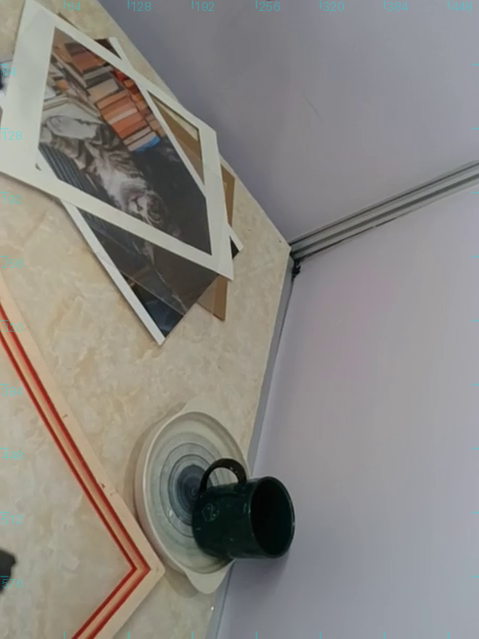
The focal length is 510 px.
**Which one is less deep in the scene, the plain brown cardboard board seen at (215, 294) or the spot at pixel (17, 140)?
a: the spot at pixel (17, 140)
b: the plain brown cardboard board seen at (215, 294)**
a

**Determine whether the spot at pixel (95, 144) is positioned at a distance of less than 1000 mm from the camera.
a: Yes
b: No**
a

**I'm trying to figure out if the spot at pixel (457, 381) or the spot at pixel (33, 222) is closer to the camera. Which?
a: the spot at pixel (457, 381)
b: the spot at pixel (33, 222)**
b

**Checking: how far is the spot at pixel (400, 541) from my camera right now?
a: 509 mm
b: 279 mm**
a

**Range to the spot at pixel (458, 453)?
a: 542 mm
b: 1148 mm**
a

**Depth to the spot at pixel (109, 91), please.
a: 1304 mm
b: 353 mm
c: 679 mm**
c

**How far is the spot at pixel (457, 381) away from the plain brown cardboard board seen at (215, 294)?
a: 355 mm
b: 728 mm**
a

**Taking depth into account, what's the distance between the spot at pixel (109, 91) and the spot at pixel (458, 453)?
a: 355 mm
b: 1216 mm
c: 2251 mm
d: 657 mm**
d

